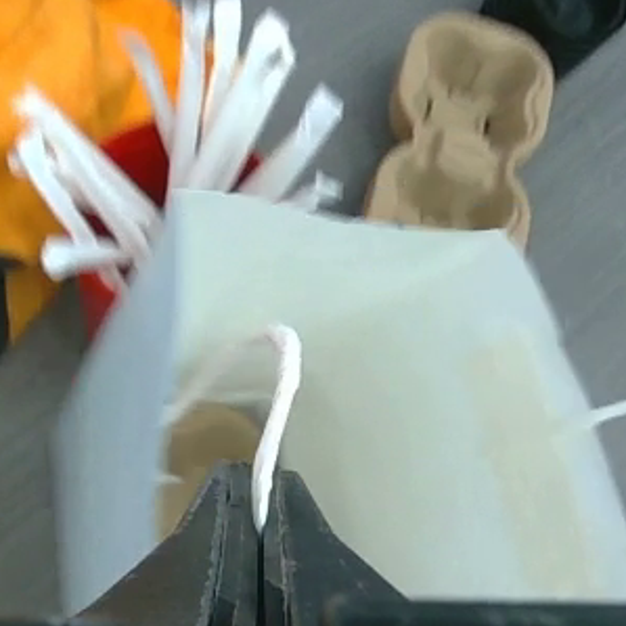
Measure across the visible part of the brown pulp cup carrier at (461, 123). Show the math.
Real size ≈ 10.2 cm
Endpoints: (390, 110), (540, 139)
Size in pixels = √((540 − 390)² + (139 − 110)²) = 153 px
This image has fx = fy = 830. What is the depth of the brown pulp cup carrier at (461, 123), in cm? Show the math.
Distance = focal length × real size / size in pixels = 830 × 10.2 / 153 = 55.3 cm
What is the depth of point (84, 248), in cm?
36.9
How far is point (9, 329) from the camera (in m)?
0.486
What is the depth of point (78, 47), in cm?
43.6
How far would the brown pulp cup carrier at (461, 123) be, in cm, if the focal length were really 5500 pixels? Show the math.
Distance = focal length × real size / size in pixels = 5500 × 10.2 / 153 = 366.7 cm
